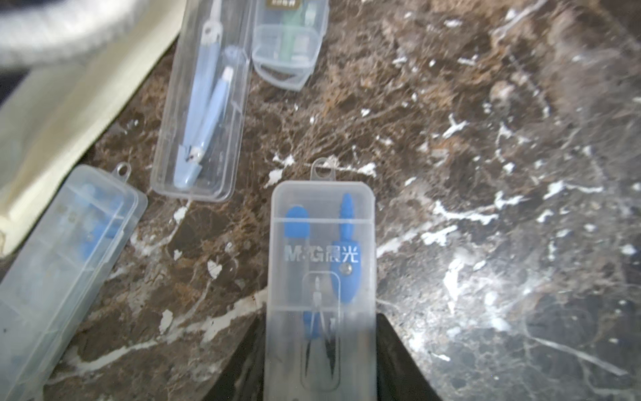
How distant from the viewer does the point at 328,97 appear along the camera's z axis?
0.144 metres

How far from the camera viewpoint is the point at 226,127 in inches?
5.25

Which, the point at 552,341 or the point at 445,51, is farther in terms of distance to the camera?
the point at 445,51

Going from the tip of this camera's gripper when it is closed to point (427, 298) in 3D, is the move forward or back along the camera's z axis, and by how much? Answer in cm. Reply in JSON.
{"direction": "forward", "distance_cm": 2.7}

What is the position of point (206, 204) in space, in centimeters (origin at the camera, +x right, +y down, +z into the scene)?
(-7.0, 0.3, 14.0)

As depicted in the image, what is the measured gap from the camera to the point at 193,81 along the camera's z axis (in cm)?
14.1

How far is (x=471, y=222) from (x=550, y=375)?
78 millimetres

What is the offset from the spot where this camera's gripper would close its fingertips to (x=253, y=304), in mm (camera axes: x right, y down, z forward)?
(-37, 6, 33)

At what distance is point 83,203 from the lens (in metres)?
0.131

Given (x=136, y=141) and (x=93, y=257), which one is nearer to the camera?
(x=93, y=257)

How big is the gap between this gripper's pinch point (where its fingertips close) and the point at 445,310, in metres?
0.073

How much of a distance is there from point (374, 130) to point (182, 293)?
14.7 cm

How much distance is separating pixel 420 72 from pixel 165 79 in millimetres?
173

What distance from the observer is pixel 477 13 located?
5.69 inches

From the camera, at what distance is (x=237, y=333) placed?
12.7 centimetres

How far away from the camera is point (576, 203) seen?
0.123m

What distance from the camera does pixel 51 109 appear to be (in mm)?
125

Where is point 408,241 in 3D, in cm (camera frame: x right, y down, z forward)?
(5.1, 2.2, 12.7)

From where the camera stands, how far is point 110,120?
5.92 inches

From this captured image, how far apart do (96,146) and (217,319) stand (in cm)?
13.9

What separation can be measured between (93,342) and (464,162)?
24.2 cm

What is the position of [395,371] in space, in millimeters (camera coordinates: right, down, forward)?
(23, 47, 65)

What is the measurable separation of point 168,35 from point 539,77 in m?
0.237

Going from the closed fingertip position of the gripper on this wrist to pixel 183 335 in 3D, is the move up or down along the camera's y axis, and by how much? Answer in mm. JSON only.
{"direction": "down", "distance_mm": 23}
